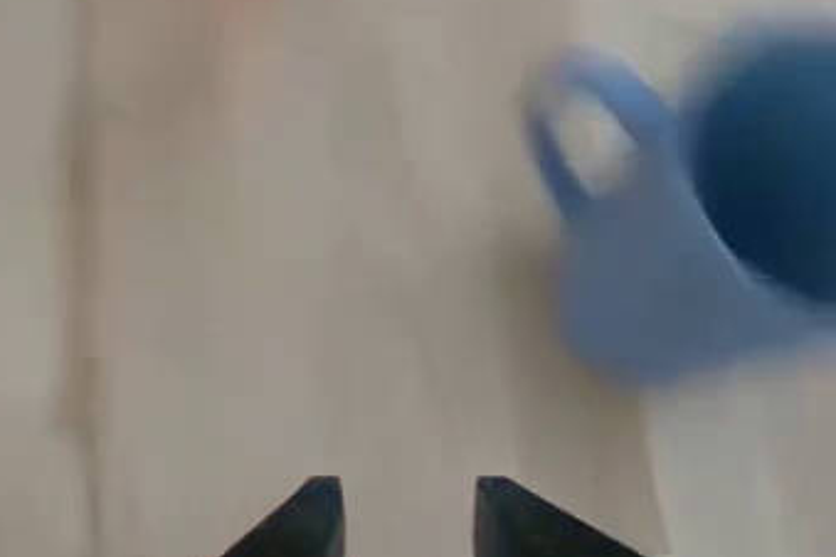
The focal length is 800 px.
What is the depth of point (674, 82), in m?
0.322
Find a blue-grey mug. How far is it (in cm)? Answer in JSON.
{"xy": [780, 232], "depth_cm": 24.7}
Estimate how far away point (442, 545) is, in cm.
25.9
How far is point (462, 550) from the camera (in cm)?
26.0
